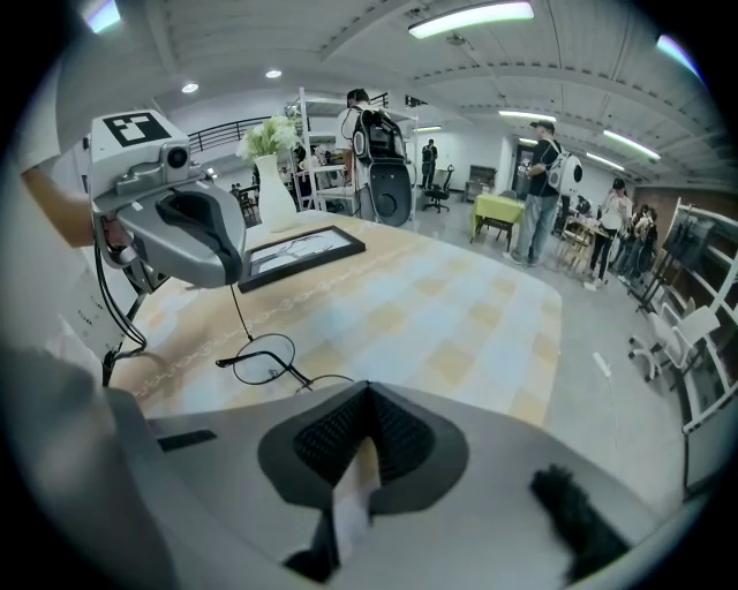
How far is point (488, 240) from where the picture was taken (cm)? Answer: 240.2 cm
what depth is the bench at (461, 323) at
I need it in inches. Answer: 6.0 in
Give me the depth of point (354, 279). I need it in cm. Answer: 22.0 cm
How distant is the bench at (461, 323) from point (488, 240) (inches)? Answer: 117.5 in
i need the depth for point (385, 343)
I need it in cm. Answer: 14.1 cm
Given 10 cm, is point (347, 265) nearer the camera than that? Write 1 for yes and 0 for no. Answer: 0
